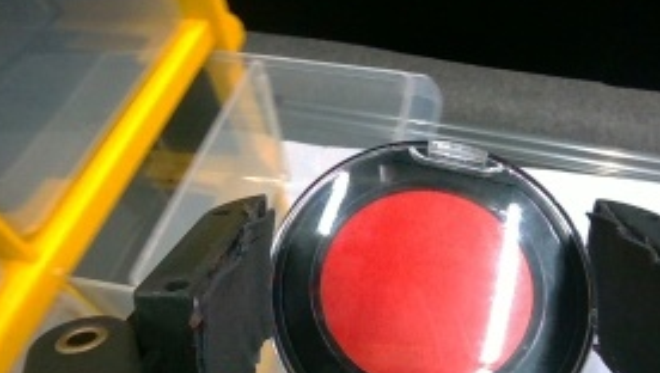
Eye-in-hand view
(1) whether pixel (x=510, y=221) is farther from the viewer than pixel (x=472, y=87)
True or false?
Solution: False
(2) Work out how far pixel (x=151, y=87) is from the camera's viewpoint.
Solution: 20.3cm
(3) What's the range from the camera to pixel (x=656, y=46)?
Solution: 113.8cm
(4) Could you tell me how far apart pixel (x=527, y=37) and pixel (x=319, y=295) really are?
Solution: 130.7cm
